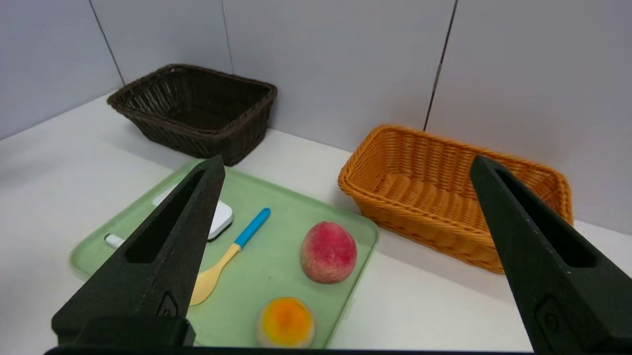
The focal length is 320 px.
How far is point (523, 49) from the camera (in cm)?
41.5
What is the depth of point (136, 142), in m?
0.668
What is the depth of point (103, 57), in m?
0.811
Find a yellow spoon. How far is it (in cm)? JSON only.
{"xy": [209, 276], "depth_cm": 42.2}
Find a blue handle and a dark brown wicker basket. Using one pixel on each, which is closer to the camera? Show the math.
Blue handle: pixel (249, 232), depth ≈ 46.6 cm
Dark brown wicker basket: pixel (196, 107), depth ≈ 74.2 cm
Depths: 46.6 < 74.2
Answer: blue handle
